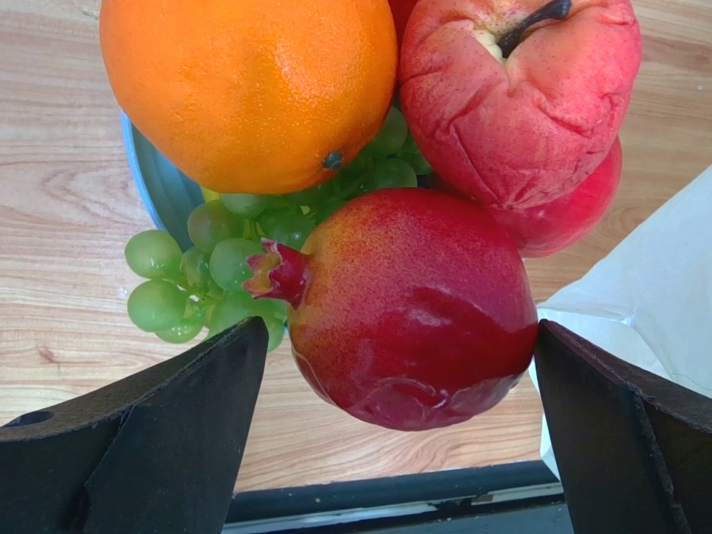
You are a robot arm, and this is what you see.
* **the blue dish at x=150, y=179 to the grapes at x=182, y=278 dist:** 49 millimeters
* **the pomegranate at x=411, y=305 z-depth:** 116 millimeters
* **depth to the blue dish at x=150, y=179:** 198 millimeters
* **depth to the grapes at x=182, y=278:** 176 millimeters
